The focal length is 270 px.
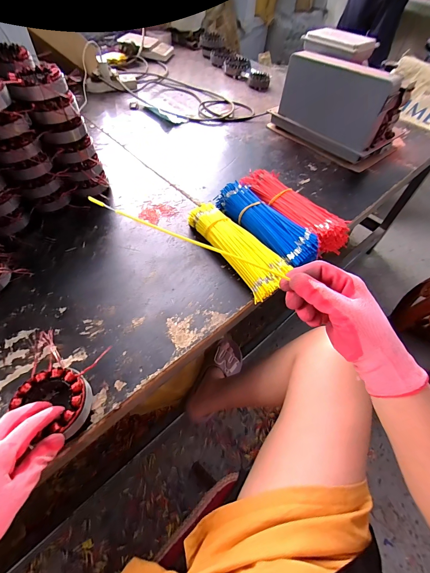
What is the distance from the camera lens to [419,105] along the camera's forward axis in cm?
141.8

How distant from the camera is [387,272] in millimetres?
1306

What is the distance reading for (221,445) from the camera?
0.832m

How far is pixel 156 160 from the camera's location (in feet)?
2.404

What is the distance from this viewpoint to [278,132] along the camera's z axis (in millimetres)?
876

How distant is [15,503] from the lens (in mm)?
254

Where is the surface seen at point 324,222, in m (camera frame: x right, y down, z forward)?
(0.218, -0.128, 0.547)

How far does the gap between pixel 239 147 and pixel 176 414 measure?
2.559ft

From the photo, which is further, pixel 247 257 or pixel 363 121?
pixel 363 121

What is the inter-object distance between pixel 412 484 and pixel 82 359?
42.8cm

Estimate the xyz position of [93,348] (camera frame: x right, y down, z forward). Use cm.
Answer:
(-18.4, 9.3, 41.4)

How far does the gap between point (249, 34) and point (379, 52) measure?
0.879 meters

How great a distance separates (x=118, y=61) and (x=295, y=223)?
3.654 ft

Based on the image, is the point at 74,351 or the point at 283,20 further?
the point at 283,20

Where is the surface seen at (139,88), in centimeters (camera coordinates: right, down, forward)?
(-27.7, -72.2, 100.1)

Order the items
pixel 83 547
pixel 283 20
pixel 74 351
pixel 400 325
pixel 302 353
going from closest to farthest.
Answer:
pixel 74 351
pixel 302 353
pixel 83 547
pixel 400 325
pixel 283 20

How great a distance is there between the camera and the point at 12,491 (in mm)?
254

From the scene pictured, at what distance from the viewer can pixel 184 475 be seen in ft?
2.565

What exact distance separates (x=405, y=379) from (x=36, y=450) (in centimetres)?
38.1

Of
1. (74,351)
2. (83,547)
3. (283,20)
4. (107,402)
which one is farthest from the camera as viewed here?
(283,20)

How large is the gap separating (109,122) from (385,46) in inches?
78.07

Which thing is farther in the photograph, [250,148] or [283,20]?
[283,20]

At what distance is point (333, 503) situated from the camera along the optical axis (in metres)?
0.356
